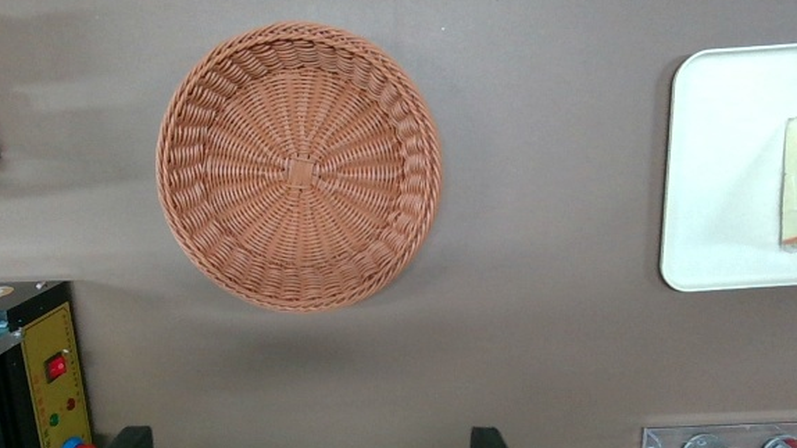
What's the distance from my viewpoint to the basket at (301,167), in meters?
0.591 meters.
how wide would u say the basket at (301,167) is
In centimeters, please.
28.8 centimeters wide.
